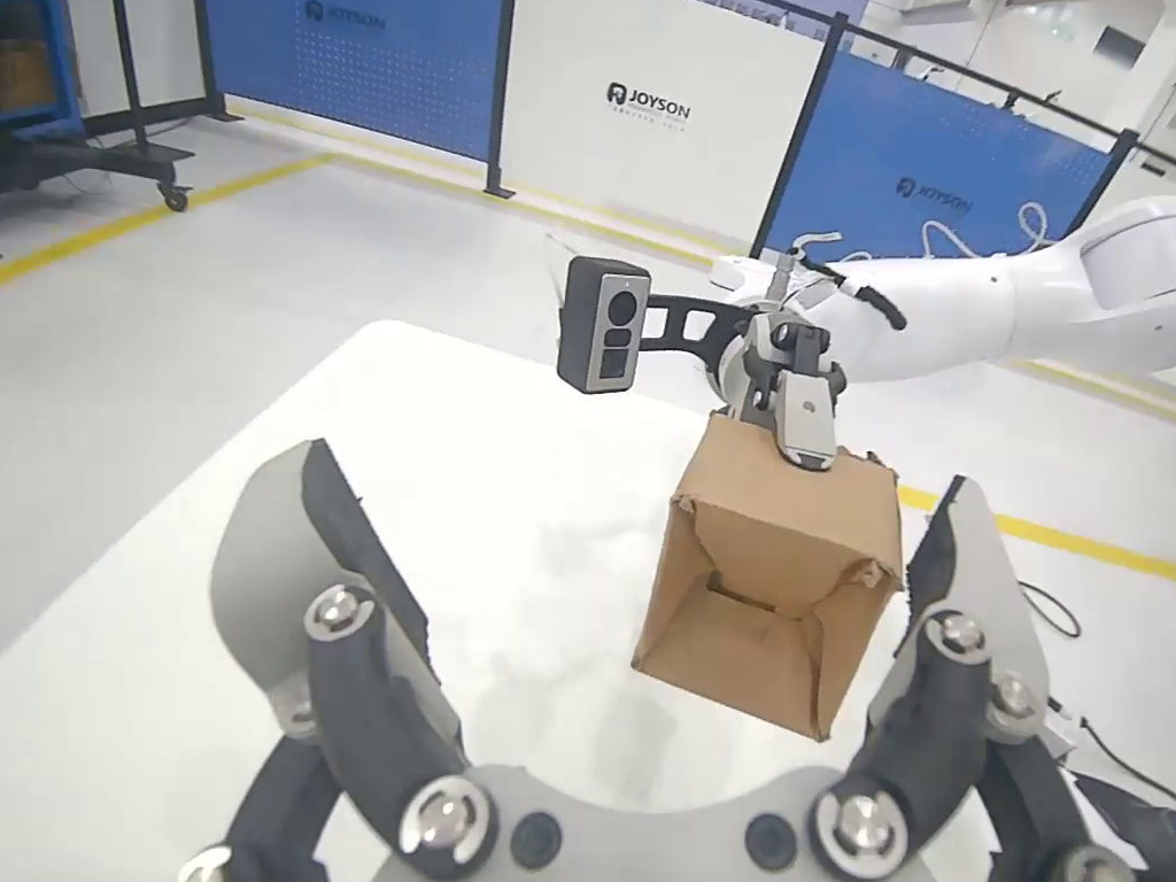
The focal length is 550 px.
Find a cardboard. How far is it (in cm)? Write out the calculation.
Location: (782, 564)
Edges: (725, 704), (813, 473)
Apparent size = sqrt((813 - 725)**2 + (704 - 473)**2) = 247 px
Physical size ~ 9.4 cm
Depth = focal length * physical size / apparent size = 550 * 9.4 / 247 = 20.9 cm
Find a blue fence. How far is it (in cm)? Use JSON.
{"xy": [354, 16], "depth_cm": 240.6}
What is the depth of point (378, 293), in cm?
180.4
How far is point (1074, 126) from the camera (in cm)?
279.3
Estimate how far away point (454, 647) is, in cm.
35.0
